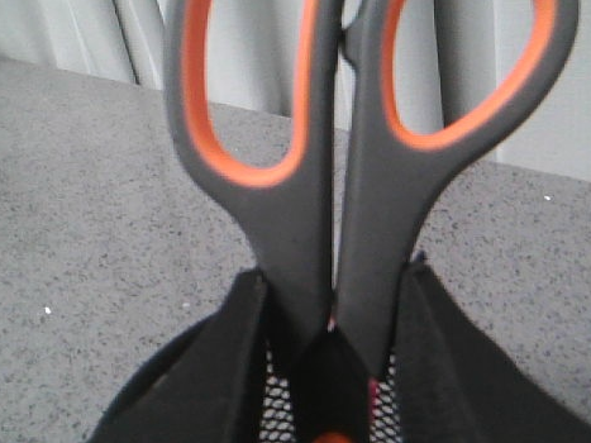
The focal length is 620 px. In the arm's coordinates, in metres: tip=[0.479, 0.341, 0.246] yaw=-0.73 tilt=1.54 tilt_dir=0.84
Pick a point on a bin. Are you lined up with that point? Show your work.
Bin: pixel (385, 430)
Spot straight below the gripper: (339, 316)
Error right in the image ≈ 0.005 m
Error up in the image ≈ 0.007 m (measured in the arm's xy plane; from this camera angle, the point appears below the landing spot)
Image right, in the arm's axes = (cos(yaw), sin(yaw)) = (cos(-0.73), sin(-0.73)) = (0.745, -0.667)
Image up, in the arm's axes = (-sin(yaw), cos(yaw)) = (0.667, 0.745)
Move = error right × image right + error up × image up = 0.005 × (0.745, -0.667) + 0.007 × (0.667, 0.745) = (0.008, 0.002) m
New position = tip + move = (0.479, 0.341) + (0.008, 0.002) = (0.487, 0.343) m
Length of the move = √(0.008² + 0.002²) = 0.008 m
Lined up (within 0.02 m)? 0.008 < 0.02, so yes
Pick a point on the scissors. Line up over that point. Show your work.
Scissors: pixel (370, 155)
Spot straight below the gripper: (339, 316)
Error right in the image ≈ 0.010 m
Error up in the image ≈ 0.011 m
Image right, in the arm's axes = (cos(yaw), sin(yaw)) = (cos(-0.73), sin(-0.73)) = (0.745, -0.667)
Image up, in the arm's axes = (-sin(yaw), cos(yaw)) = (0.667, 0.745)
Move = error right × image right + error up × image up = 0.010 × (0.745, -0.667) + 0.011 × (0.667, 0.745) = (0.015, 0.002) m
New position = tip + move = (0.479, 0.341) + (0.015, 0.002) = (0.494, 0.343) m
Length of the move = √(0.015² + 0.002²) = 0.015 m
Already lined up (within 0.02 m)? 0.015 < 0.02, so yes
